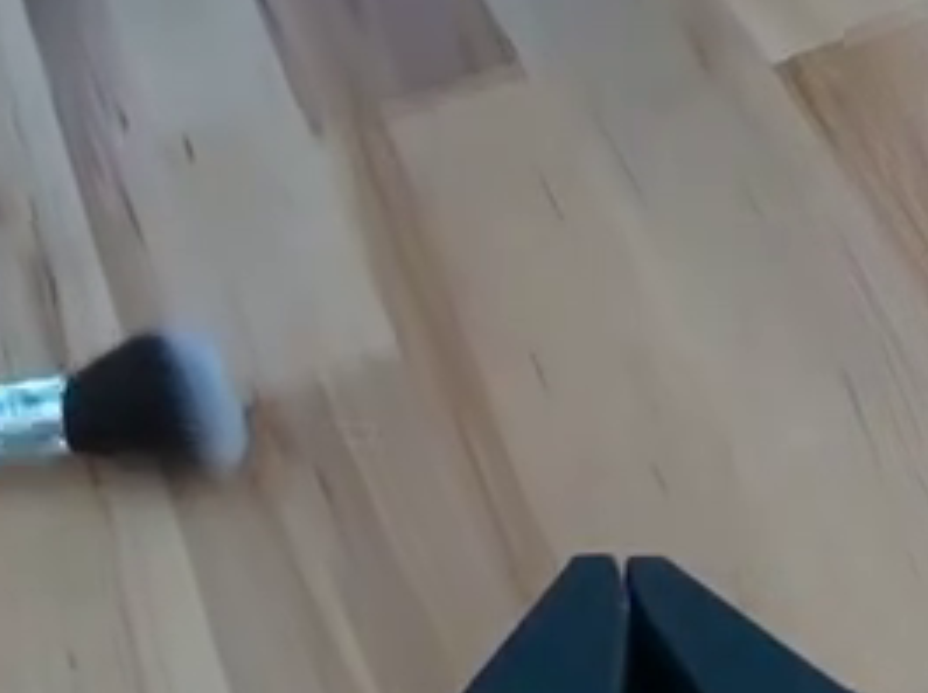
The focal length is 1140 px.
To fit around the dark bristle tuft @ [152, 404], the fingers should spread 2 cm.
